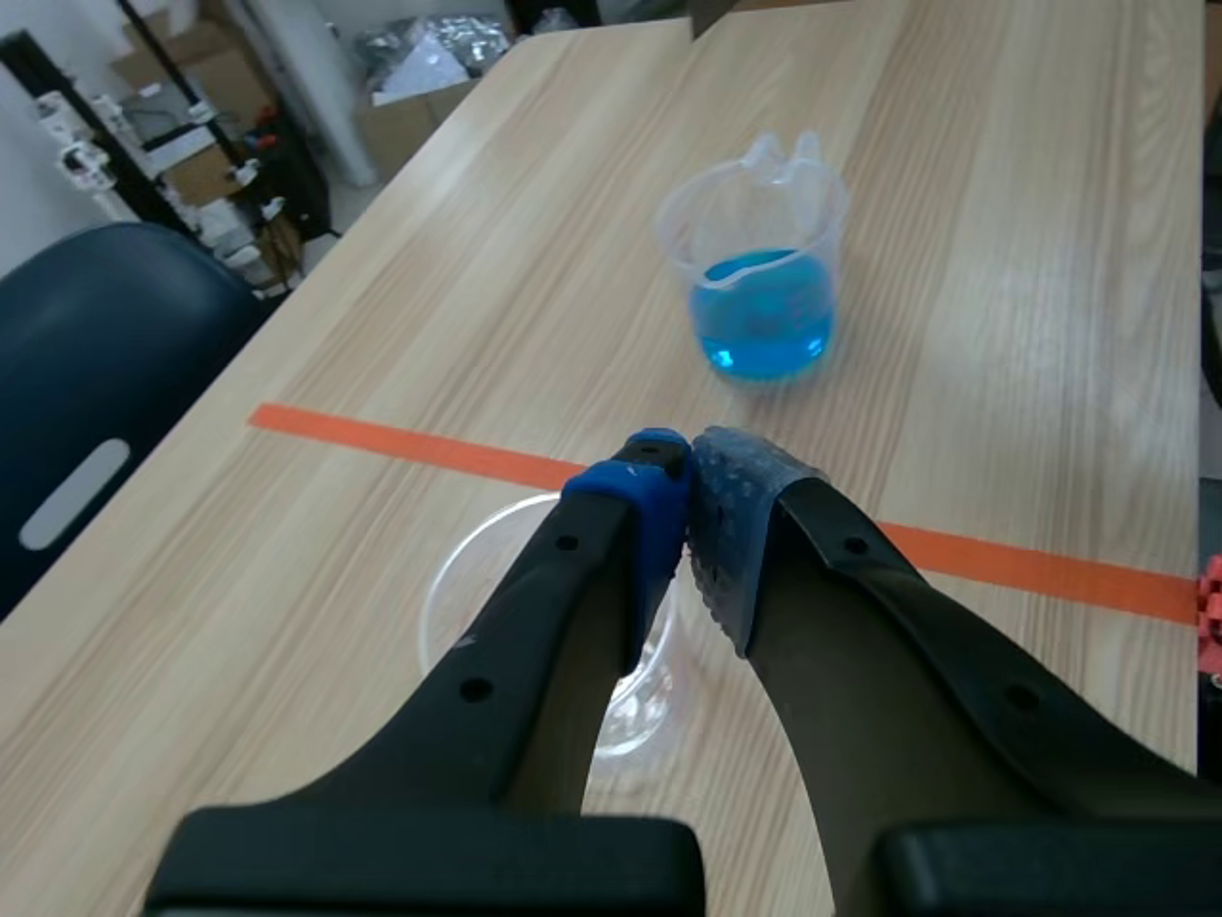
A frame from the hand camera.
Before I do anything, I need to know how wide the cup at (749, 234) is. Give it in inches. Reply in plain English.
The cup at (749, 234) is approximately 3.0 in in width.

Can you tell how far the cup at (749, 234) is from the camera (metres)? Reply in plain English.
Along the camera's viewing axis, the cup at (749, 234) is 0.417 m out.

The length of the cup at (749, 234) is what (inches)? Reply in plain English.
The true length of the cup at (749, 234), not its pixel size, is 4.5 in.

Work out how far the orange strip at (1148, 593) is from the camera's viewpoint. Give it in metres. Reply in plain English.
From the lens, the orange strip at (1148, 593) is about 0.288 m away.

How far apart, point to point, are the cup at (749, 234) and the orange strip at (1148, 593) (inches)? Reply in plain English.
Between the cup at (749, 234) and the orange strip at (1148, 593), the distance is 10.1 in.

